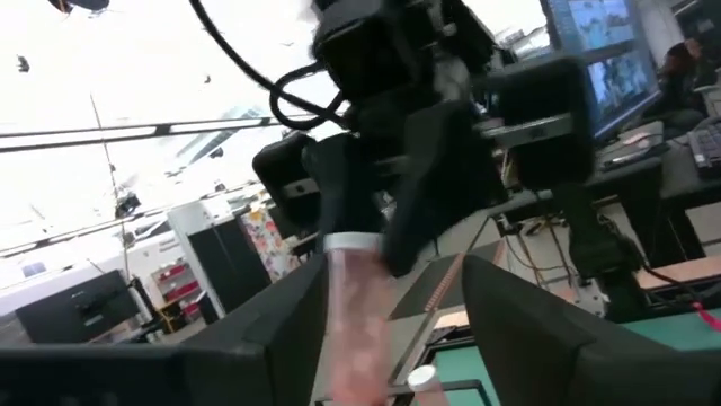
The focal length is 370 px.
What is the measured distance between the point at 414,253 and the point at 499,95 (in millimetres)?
87

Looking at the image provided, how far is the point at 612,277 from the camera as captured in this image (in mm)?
586

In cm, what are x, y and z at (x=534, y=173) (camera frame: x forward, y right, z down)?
(18.4, 8.6, -1.7)

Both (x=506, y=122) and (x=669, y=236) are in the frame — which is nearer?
(x=506, y=122)

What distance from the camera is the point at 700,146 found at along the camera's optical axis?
3.084 feet

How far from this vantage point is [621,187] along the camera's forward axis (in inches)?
35.36

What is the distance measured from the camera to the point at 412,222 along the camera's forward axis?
0.15 meters

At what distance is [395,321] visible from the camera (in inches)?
130.94

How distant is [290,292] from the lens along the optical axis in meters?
0.08

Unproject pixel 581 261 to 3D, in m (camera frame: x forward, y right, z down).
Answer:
(0.583, 0.351, 0.088)

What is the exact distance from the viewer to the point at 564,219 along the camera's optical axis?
58.5cm

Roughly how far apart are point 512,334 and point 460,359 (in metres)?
0.70

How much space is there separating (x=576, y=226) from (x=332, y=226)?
535 millimetres

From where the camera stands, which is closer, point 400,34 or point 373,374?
point 373,374

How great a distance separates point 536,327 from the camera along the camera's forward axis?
0.07 metres

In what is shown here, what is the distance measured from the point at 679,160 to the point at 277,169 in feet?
3.78

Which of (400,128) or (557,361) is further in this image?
(400,128)

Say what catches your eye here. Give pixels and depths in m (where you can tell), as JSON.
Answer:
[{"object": "white cap", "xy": [355, 241]}, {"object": "bottle", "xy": [355, 305], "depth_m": 0.128}]
